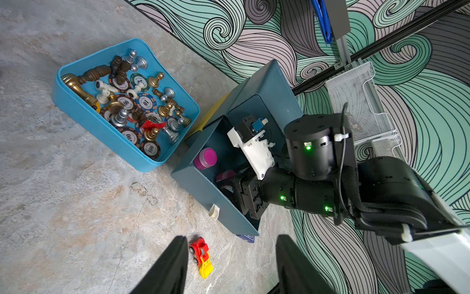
### What vertical offset, in the gripper frame, lies between the toy car near (198, 247) and the gripper's approach axis?
22.9 centimetres down.

### remaining gripper advance to the toy car near (198, 247)?
Estimated 15.3 centimetres.

### Q: lateral offset of the toy car near (198, 247) from the end effector's fingertips.
Best guess: 6.8 centimetres left.

